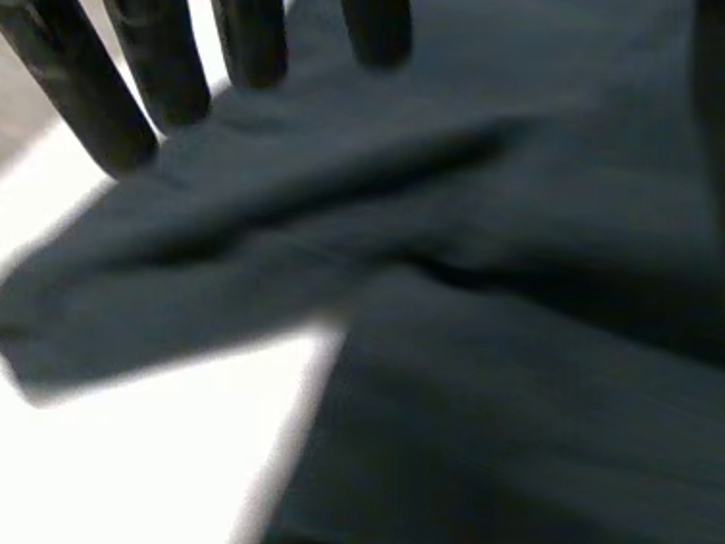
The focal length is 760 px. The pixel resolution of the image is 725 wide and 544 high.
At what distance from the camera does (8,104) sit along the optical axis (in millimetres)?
706

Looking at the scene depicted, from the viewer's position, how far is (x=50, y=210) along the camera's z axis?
595mm

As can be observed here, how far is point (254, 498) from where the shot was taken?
0.937 feet

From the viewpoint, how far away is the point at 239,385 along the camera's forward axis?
0.333 m

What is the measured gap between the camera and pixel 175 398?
0.341 metres

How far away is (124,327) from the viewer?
38.6 cm
